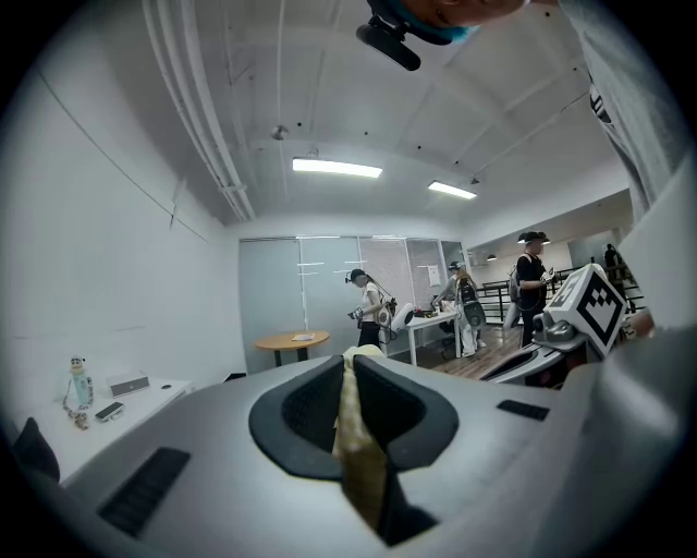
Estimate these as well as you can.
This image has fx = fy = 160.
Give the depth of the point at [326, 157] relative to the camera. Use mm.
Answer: 2378
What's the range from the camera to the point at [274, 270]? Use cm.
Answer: 264.9
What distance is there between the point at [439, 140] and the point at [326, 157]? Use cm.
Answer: 210.3
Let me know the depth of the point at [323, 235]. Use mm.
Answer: 2975
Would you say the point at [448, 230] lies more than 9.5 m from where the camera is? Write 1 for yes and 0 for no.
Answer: 0
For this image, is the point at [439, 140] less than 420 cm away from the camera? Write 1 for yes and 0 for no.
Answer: 1
